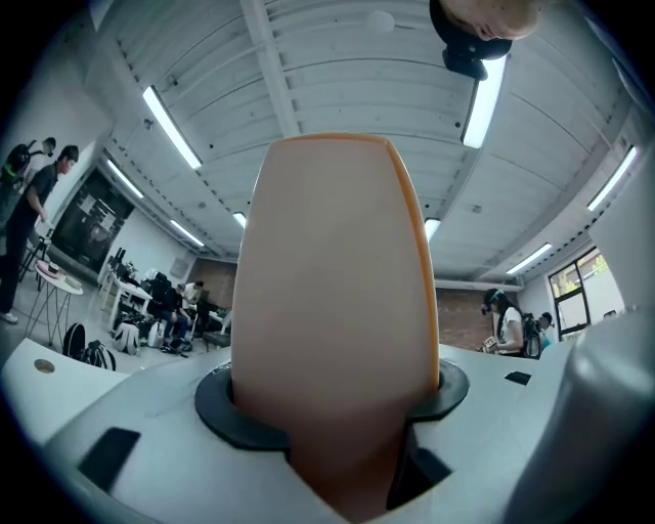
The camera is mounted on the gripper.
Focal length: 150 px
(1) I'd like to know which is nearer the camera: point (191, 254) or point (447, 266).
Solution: point (447, 266)
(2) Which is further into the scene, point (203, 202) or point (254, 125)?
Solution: point (203, 202)
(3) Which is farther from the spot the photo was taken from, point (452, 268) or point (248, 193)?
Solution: point (452, 268)
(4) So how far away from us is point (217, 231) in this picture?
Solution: 12.2 ft
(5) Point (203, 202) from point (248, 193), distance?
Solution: 4.4 ft
